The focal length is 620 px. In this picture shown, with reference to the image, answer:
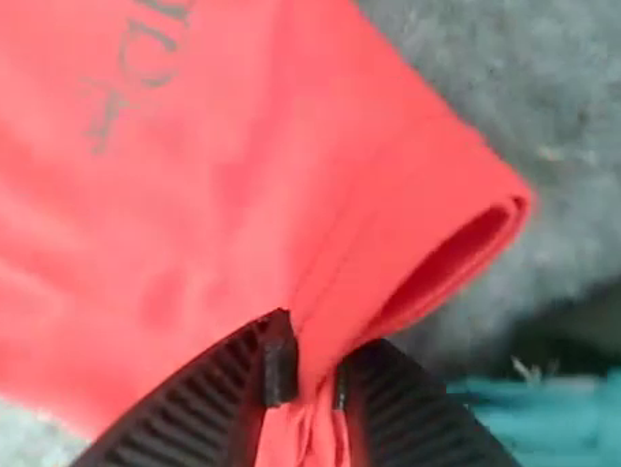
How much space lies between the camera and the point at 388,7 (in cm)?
13.2

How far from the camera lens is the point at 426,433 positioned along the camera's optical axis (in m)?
0.096

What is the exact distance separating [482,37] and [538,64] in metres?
0.014

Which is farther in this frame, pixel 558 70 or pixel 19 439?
pixel 19 439

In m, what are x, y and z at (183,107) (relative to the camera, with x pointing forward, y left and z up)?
(0.140, 0.028, 0.028)

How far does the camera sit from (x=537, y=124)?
0.142 meters

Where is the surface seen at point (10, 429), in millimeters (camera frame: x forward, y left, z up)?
(213, 101, -66)

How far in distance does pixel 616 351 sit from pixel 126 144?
0.128 metres

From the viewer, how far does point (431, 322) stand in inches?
6.86

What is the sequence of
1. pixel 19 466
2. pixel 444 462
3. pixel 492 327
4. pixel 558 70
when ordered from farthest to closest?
pixel 19 466 → pixel 492 327 → pixel 558 70 → pixel 444 462

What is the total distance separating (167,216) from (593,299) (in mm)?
112

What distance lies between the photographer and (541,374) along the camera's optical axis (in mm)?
166

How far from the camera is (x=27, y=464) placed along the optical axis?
0.222m

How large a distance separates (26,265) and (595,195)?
0.143 m

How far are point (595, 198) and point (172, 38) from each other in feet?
0.348

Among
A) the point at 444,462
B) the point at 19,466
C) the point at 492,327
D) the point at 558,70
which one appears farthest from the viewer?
the point at 19,466

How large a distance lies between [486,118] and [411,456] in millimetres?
82

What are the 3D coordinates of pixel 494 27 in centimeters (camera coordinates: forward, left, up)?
(13.1, -3.9, 4.4)

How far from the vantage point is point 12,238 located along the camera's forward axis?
15.7 centimetres

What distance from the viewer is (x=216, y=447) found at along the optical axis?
93 millimetres

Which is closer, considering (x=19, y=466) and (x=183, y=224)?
(x=183, y=224)

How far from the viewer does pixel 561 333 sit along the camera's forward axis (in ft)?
0.533
